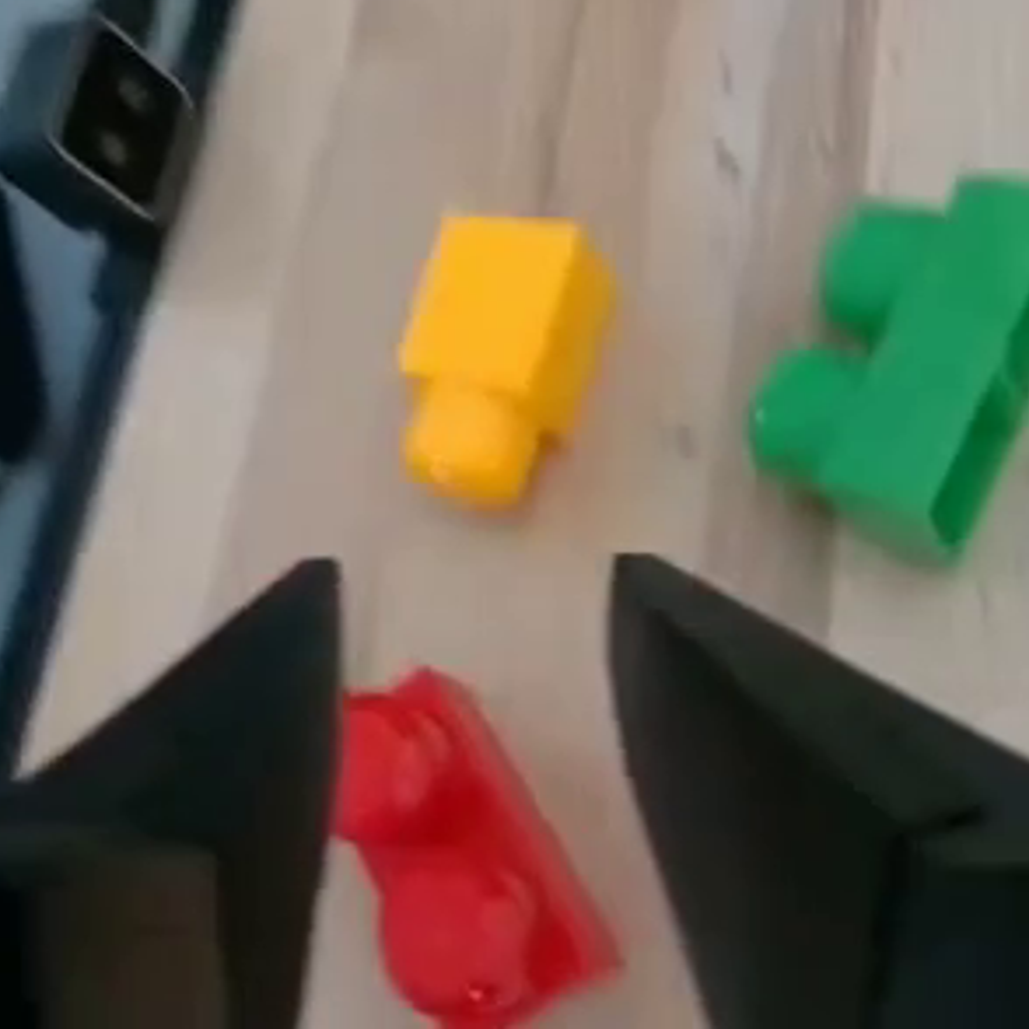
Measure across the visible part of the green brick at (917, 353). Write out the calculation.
Real size: about 6.5 cm
Edge pixels: (841, 511), (1005, 175)
Apparent size = sqrt((1005 - 841)^2 + (511 - 175)^2) = 374 px
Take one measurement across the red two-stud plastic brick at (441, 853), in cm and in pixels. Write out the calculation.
Real size: about 3.3 cm
Edge pixels: (380, 887), (534, 804)
Apparent size = sqrt((534 - 380)^2 + (887 - 804)^2) = 175 px
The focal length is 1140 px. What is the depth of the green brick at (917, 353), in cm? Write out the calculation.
Distance from the camera = focal length * real size / apparent size = 1140 * 6.5 / 374 = 19.8 cm
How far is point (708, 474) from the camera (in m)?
0.232
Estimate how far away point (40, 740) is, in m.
0.285
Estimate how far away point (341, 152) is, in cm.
31.0
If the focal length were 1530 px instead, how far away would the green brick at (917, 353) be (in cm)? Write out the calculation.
Distance from the camera = focal length * real size / apparent size = 1530 * 6.5 / 374 = 26.6 cm
